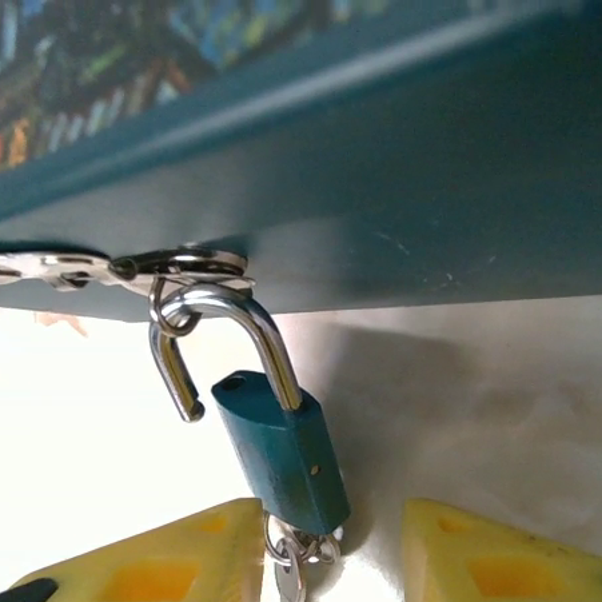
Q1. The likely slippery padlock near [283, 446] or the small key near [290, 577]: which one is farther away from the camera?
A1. the small key

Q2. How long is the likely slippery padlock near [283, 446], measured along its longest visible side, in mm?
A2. Around 29 mm, longest side.

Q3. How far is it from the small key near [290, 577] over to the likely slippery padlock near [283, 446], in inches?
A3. Roughly 1.6 in.

